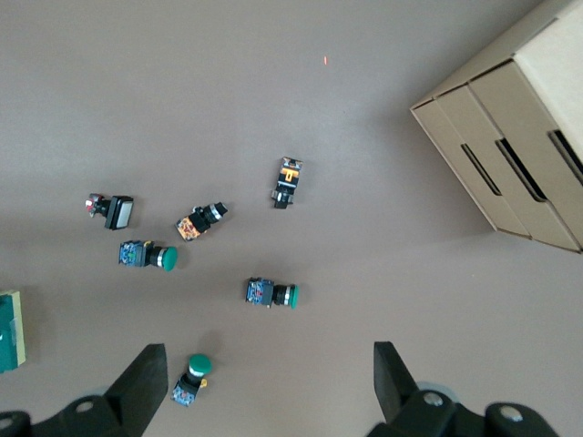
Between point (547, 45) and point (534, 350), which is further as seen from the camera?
point (534, 350)

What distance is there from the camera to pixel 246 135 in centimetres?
53.3

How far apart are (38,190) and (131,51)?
0.838ft

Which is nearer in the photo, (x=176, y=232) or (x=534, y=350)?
(x=176, y=232)

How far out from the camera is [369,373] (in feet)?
1.951

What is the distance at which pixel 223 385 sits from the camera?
59.0 cm

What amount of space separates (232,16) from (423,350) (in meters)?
0.607

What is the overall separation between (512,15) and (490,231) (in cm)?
32.6

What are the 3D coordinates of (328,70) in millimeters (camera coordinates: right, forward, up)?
(52, 523, 223)

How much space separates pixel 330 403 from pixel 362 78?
1.750ft

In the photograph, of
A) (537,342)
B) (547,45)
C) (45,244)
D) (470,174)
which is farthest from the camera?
(537,342)

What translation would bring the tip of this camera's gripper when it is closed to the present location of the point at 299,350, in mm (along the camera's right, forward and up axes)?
(20, 421, -158)

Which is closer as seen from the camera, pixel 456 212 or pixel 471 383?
pixel 456 212

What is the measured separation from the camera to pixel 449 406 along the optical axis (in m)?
0.100

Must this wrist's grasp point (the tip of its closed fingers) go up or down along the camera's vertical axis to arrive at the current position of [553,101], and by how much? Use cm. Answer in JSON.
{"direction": "up", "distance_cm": 15.9}

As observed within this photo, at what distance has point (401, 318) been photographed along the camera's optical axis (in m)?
0.582

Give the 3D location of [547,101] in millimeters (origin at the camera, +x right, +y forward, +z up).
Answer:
(213, 293, 99)

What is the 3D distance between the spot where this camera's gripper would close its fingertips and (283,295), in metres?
0.383

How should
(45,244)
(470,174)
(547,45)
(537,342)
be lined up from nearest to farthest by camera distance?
(547,45), (470,174), (45,244), (537,342)

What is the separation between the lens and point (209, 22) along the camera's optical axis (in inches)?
20.07

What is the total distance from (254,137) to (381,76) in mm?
211

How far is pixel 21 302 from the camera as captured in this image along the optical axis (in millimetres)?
559

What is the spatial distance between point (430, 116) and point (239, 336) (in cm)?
44.7

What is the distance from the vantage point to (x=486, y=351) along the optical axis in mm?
594

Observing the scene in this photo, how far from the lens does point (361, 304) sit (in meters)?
0.577

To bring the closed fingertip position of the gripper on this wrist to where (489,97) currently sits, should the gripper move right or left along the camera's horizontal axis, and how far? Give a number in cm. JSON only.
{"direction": "right", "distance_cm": 20.7}

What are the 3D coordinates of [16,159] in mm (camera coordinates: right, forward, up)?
(-419, 529, 91)
